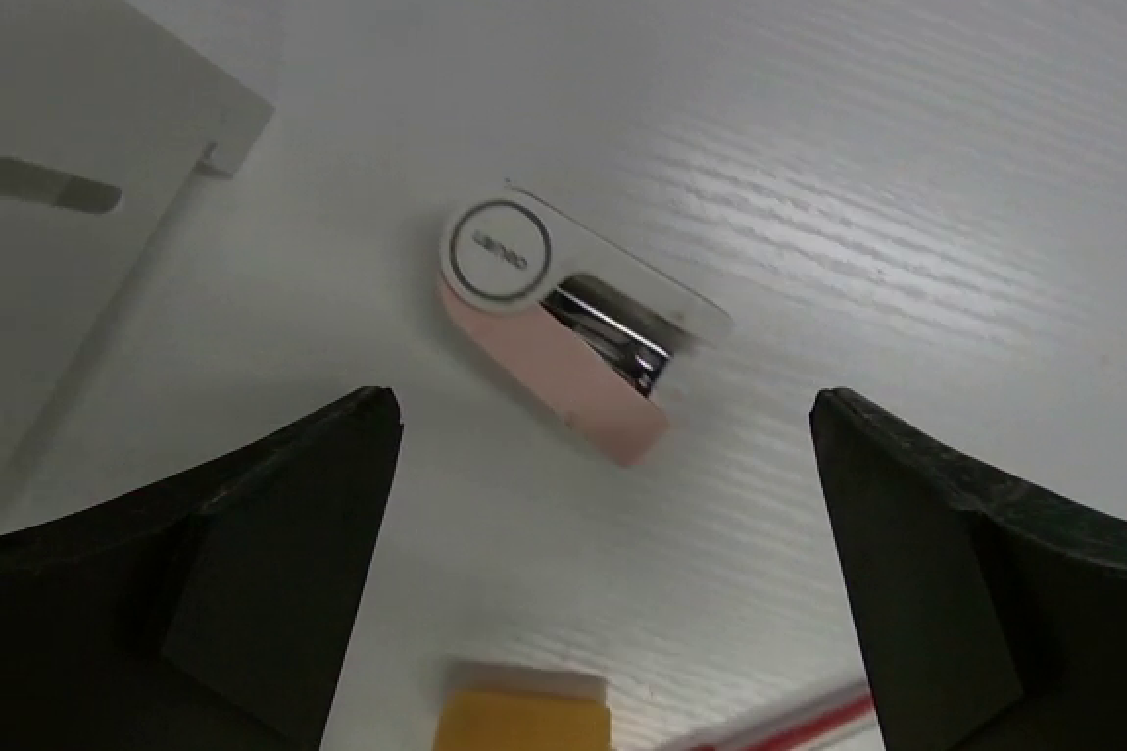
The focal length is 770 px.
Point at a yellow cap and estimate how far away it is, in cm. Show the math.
Location: (526, 730)
Edge pixels: (436, 734), (610, 734)
Span in the image = 610 - 436 = 174 px
Physical span ~ 3.9 cm
Distance from the camera = focal length * physical span / span in the image = 770 * 3.9 / 174 = 17.3 cm
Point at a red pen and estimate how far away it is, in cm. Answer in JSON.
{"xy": [775, 736], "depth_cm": 18.8}
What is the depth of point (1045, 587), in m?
0.07
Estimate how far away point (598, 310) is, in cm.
16.4
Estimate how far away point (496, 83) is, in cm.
18.1
